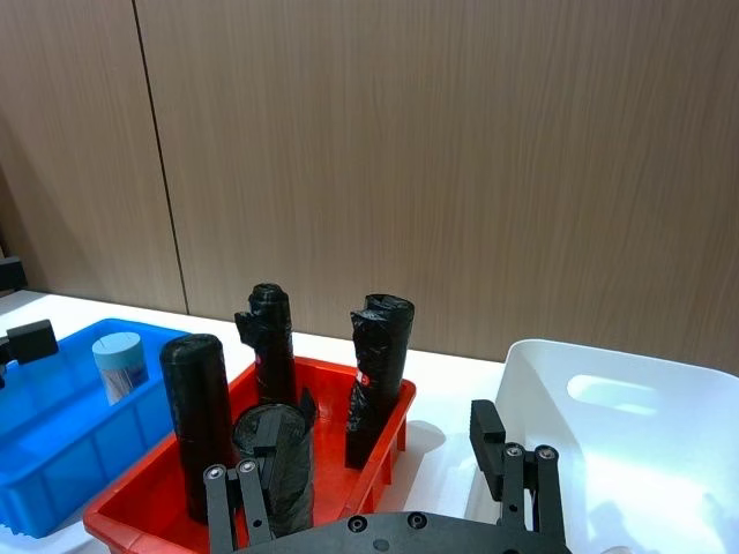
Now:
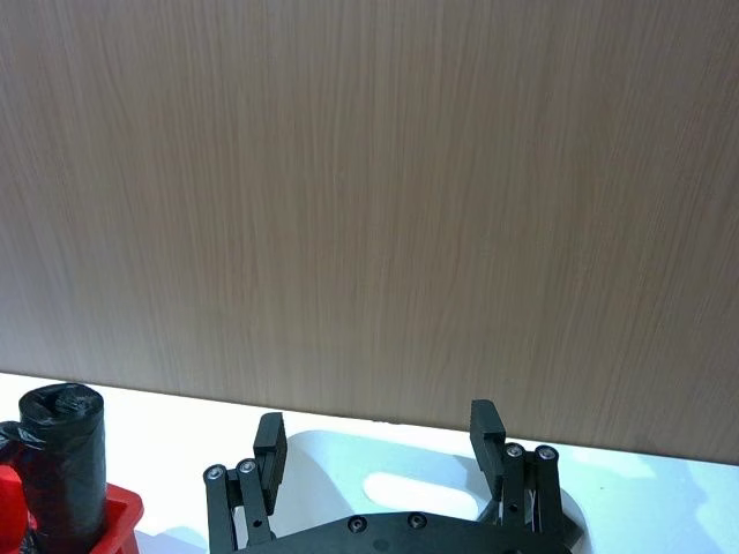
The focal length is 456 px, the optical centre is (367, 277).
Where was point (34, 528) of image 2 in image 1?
[365, 384]
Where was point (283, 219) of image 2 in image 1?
[487, 206]
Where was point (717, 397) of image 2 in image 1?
out of view
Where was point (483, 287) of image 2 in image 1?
[645, 260]
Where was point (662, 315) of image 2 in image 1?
out of view
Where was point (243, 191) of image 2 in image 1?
[459, 184]
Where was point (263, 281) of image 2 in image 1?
[464, 253]
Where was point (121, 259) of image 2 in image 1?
[356, 236]
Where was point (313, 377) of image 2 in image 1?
[493, 333]
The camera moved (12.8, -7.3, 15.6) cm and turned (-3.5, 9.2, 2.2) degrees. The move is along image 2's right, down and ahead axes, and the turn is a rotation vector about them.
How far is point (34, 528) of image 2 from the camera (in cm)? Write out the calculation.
Same point in image 1: (365, 384)
Lens distortion: small
With the camera's turn undone = (365, 384) rotated by (3.5, -9.2, -2.2) degrees = (295, 358)
Disparity in x = 295 - 34 = 261 px
Pixels from centre = 295 - 367 = -72 px
Depth = (focal length * move right - pixels from centre * move ahead) / disparity = (456 * 12.8 - (-72) * 15.6) / 261 = (5836.8 - (-1123.2)) / 261 = 6960 / 261 = 26.7 cm
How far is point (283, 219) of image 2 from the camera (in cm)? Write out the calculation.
Same point in image 1: (487, 206)
Lens distortion: small
With the camera's turn undone = (487, 206) rotated by (3.5, -9.2, -2.2) degrees = (409, 176)
Disparity in x = 409 - 283 = 126 px
Pixels from centre = 409 - 367 = 42 px
Depth = (focal length * move right - pixels from centre * move ahead) / disparity = (456 * 12.8 - 42 * 15.6) / 126 = (5836.8 - 655.2) / 126 = 5181.6 / 126 = 41.1 cm
